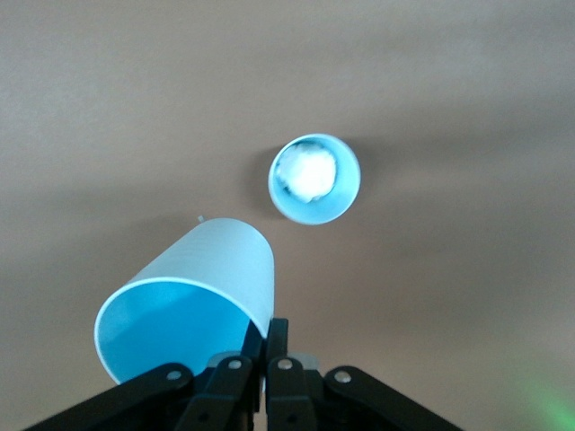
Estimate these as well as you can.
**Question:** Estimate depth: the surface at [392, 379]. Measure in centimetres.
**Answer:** 45.9 centimetres

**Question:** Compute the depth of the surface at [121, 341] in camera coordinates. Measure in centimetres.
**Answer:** 16.8 centimetres

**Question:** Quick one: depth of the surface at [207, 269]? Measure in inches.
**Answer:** 5.6 inches

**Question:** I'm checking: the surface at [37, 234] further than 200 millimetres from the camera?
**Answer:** yes

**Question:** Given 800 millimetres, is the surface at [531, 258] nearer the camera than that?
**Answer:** yes

